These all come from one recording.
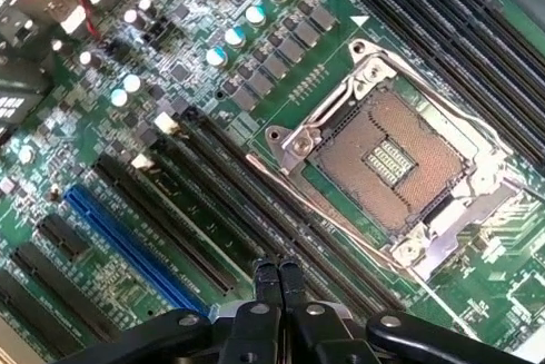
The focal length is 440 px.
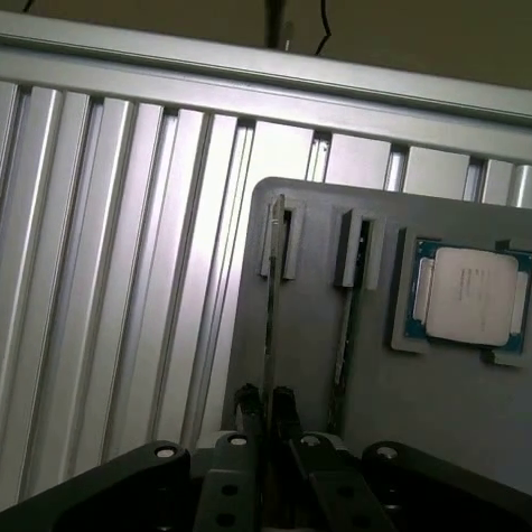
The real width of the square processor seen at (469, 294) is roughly 5.3 centimetres.
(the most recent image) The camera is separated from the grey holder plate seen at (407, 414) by 21.4 centimetres.
